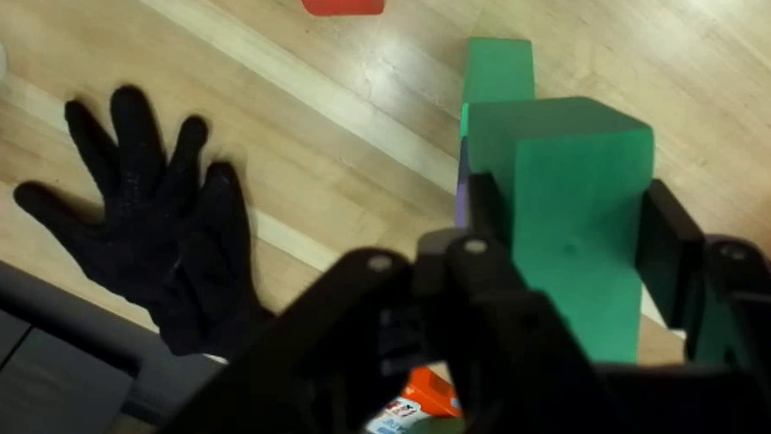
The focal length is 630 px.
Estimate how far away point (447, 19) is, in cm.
36.6
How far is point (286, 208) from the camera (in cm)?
46.8
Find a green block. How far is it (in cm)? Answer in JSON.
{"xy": [499, 81], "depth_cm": 32.9}
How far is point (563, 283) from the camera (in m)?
0.16
